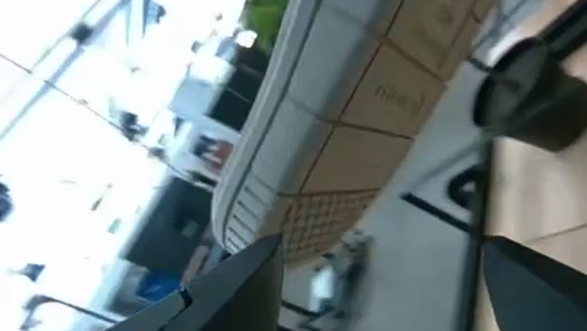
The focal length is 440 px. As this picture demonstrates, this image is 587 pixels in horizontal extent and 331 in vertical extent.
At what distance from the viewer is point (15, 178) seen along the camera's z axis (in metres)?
3.840

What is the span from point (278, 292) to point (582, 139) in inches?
19.77

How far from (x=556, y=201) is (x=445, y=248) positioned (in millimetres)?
1950

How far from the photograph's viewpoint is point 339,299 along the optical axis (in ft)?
10.375

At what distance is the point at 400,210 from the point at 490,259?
305.6 cm

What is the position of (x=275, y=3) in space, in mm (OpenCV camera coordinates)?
(-16, -156, 433)

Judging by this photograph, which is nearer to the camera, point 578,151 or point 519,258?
point 519,258

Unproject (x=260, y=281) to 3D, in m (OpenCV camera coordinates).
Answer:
(-0.006, 0.022, 0.085)

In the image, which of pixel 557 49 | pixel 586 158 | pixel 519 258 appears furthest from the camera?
pixel 557 49

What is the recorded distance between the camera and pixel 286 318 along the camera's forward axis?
3261 millimetres

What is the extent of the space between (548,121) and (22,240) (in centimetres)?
419.0

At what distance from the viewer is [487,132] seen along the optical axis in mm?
502

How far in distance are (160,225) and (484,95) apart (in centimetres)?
284.0

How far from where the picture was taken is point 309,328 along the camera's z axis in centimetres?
318.0

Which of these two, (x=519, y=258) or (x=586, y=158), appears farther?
(x=586, y=158)

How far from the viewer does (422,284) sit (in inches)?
92.22

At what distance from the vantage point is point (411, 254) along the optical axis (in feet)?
8.587

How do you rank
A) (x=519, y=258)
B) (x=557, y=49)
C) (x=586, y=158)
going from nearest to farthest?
(x=519, y=258)
(x=586, y=158)
(x=557, y=49)

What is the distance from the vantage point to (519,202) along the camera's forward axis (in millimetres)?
522

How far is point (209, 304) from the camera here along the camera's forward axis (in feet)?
0.230

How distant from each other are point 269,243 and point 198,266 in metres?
3.072

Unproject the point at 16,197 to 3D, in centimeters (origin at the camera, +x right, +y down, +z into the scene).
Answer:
(-222.7, 26.3, 382.7)
